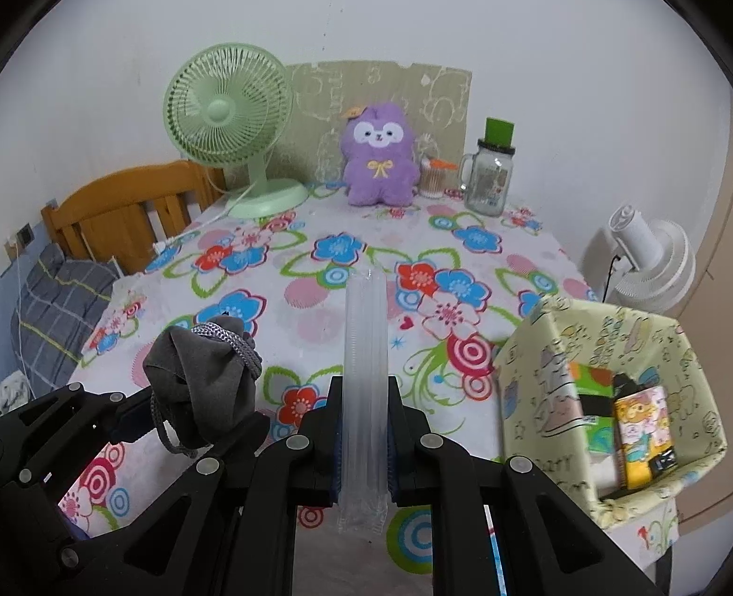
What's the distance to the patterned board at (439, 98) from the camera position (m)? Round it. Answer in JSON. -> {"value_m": 0.48}
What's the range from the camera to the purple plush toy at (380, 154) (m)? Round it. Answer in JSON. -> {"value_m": 0.47}
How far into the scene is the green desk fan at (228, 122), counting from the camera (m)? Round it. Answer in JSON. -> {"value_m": 0.33}
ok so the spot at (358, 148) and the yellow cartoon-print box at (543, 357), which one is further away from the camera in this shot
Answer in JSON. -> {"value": "spot at (358, 148)"}
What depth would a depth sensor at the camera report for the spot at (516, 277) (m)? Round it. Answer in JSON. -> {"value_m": 0.36}
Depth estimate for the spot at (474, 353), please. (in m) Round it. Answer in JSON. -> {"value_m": 0.26}
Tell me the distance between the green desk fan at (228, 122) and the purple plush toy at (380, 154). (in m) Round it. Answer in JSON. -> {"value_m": 0.26}
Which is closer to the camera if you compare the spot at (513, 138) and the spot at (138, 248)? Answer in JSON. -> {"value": "spot at (513, 138)"}
